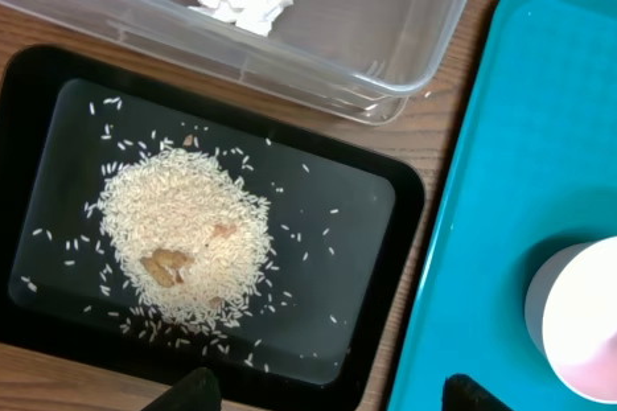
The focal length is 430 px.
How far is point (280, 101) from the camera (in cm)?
30.7
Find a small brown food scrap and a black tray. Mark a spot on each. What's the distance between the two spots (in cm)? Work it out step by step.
Small brown food scrap: pixel (160, 272), depth ≈ 30.5 cm
Black tray: pixel (48, 151), depth ≈ 29.2 cm
Gap across the image ≈ 11.1 cm
Depth gap = 30.5 − 29.2 = 1.3 cm
Distance = √(gap across the image² + depth gap²) = √(11.1² + 1.3²) = 11.2 cm
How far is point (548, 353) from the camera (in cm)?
31.1
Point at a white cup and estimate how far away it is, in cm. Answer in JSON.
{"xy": [615, 305], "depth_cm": 33.1}
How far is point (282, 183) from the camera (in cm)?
30.9
